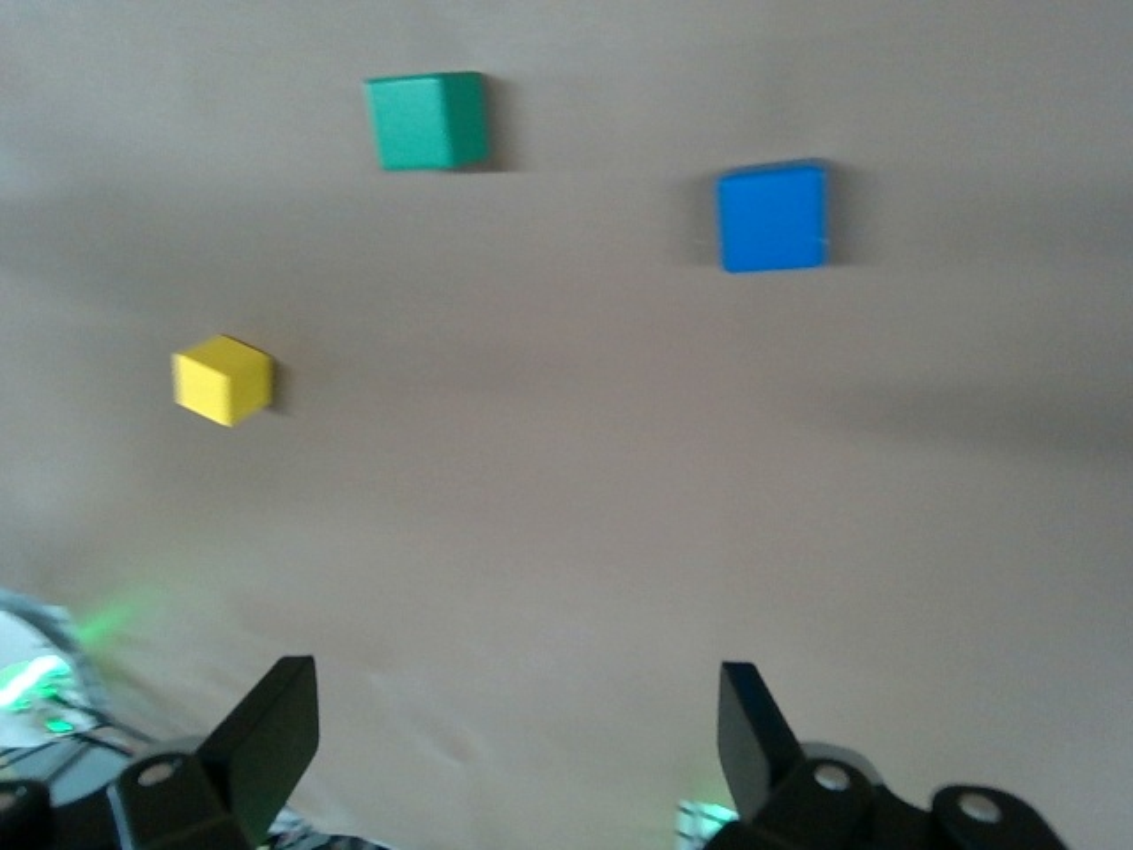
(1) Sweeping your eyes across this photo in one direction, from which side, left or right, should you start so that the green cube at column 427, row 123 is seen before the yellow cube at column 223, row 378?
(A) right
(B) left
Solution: A
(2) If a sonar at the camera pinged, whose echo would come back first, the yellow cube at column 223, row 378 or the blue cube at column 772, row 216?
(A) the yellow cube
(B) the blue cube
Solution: B
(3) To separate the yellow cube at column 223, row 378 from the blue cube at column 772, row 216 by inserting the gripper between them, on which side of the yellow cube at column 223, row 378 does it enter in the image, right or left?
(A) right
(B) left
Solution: A
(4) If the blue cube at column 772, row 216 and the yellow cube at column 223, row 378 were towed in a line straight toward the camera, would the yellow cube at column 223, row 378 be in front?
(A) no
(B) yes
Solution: A
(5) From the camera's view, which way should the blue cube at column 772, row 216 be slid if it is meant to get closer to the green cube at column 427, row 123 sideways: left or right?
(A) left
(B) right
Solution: A
